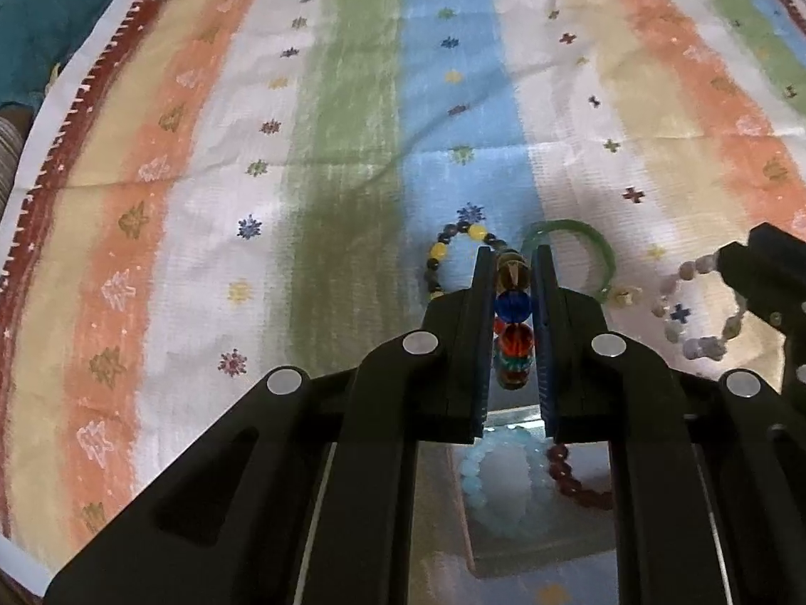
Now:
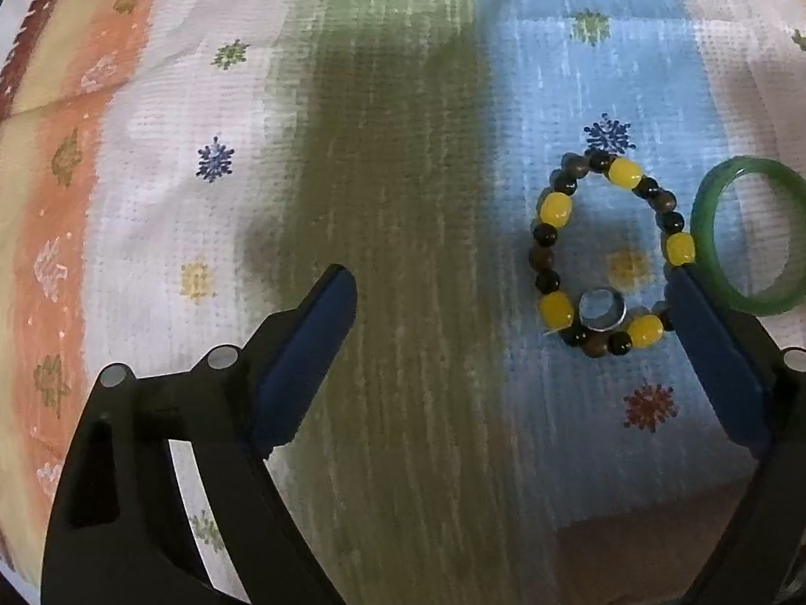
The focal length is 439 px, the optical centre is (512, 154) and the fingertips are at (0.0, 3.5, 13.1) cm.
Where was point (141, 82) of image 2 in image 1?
[194, 178]
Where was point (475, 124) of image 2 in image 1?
[396, 210]
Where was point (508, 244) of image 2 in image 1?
[413, 270]
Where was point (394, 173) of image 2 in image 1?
[353, 235]
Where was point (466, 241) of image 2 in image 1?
[391, 269]
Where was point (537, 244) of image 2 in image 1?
[428, 269]
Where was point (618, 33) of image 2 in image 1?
[479, 157]
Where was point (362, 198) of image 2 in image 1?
[337, 248]
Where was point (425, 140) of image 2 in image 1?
[370, 219]
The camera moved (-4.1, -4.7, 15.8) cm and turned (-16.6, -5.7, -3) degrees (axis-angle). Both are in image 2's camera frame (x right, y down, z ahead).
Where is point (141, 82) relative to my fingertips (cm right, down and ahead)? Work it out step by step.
In image 1: (194, 178)
Lens distortion: too large to triangulate
Depth ≈ 18.4 cm
Right of the camera ≈ -21.6 cm
Down from the camera ≈ -4.2 cm
From the fingertips = (right, down, depth) - fingertips = (-21.6, -4.2, 18.4) - (0.0, 3.5, 13.1) = (-21.6, -7.7, 5.3) cm
Is that point where the fingertips would close? no
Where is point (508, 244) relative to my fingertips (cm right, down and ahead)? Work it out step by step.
In image 1: (413, 270)
Lens distortion: small
Without the rotation = (413, 270) rotated by (16.6, 5.7, 3) degrees = (458, 135)
Parallax in y = 135 - 244 = -109 px
Pixels from centre = 135 - 154 = -19 px
Depth = (focal length · move down - pixels from centre · move ahead) / parallax = (439 · (-4.7) - (-19) · 15.8) / (-109) = (-2063.3 - (-300.2)) / (-109) = -1763.1 / (-109) = 16.2 cm
Right of the camera = (x - centre x) · depth / focal length = (508 - 512) · 16.2 / 439 = -0.1 cm
Down from the camera = (y - centre y) · depth / focal length = (244 - 154) · 16.2 / 439 = 3.3 cm
From the fingertips = (right, down, depth) - fingertips = (-0.1, 3.3, 16.2) - (0.0, 3.5, 13.1) = (-0.1, -0.2, 3.1) cm
Is that point where the fingertips would close? no
